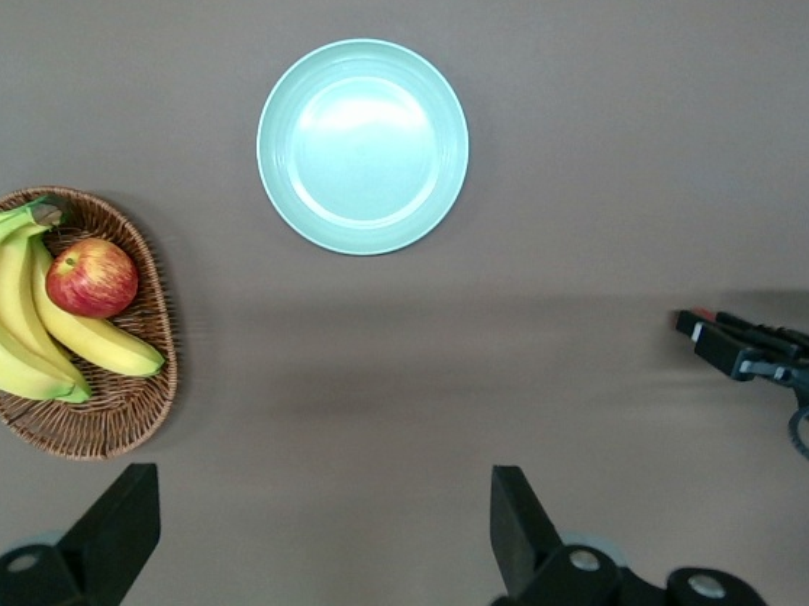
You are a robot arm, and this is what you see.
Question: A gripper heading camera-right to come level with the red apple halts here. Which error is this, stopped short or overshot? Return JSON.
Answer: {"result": "overshot"}

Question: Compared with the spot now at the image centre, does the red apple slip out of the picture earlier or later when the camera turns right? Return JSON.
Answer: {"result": "earlier"}

